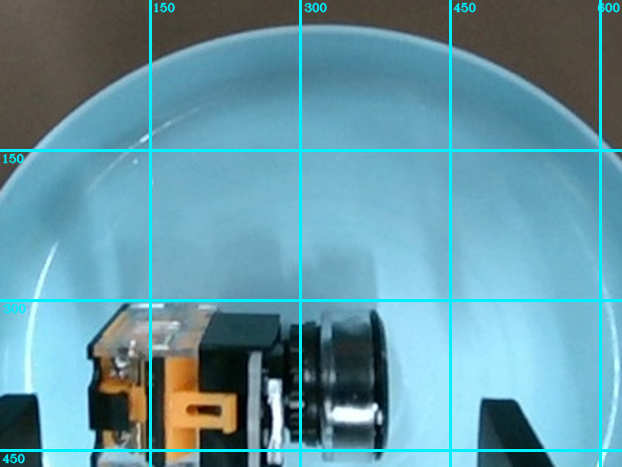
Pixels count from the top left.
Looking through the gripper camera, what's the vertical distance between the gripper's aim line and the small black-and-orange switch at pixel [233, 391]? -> Up by 1.2 centimeters
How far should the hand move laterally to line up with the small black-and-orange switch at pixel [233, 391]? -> Left by 0.5 centimeters
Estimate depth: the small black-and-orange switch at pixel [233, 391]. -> About 16.1 centimeters
